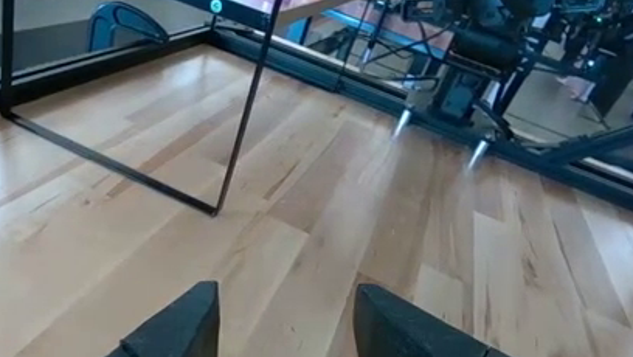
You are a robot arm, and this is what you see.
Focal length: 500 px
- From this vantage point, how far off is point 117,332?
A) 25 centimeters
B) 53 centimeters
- A
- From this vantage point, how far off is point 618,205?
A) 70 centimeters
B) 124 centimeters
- A
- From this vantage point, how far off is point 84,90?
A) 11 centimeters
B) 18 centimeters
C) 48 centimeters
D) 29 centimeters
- C
